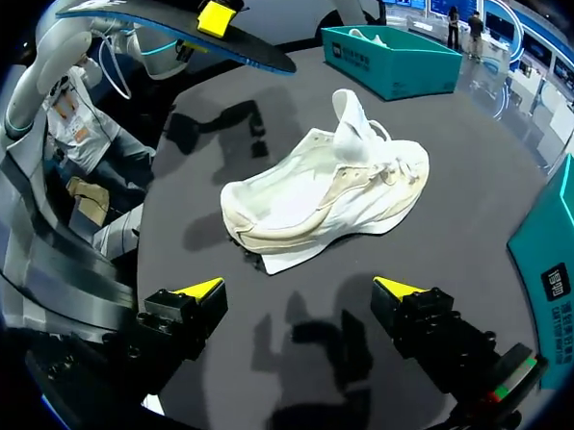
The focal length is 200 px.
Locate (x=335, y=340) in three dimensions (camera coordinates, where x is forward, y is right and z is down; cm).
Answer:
(19.6, 5.3, 14.3)

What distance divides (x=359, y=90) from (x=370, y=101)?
61 mm

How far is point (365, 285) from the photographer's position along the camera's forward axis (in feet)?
0.724

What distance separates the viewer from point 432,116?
34.0 centimetres

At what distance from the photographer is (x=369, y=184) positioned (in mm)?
195

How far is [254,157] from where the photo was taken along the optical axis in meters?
0.370

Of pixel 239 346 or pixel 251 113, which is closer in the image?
pixel 239 346

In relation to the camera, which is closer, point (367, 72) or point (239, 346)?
point (239, 346)

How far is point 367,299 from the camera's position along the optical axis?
0.212 m

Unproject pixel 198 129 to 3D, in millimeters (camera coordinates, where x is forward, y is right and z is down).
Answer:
(483, -242, -229)

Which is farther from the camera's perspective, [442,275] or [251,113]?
[251,113]

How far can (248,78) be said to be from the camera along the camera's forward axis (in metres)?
0.613

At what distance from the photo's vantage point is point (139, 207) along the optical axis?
2.337 ft

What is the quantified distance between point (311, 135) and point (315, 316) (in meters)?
0.202

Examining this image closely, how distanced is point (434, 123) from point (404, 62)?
0.519 ft

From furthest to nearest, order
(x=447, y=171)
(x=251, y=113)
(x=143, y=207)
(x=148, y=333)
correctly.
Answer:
(x=251, y=113) > (x=143, y=207) > (x=447, y=171) > (x=148, y=333)

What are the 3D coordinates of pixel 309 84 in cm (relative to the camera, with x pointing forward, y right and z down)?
(49.4, 6.0, -37.3)

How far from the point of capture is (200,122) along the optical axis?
50.3 centimetres

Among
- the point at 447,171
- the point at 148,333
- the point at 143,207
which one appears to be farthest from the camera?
the point at 143,207

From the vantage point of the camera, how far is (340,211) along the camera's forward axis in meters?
0.192

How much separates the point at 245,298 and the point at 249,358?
80mm

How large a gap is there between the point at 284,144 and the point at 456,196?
32.2cm

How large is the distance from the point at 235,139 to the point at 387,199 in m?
0.338
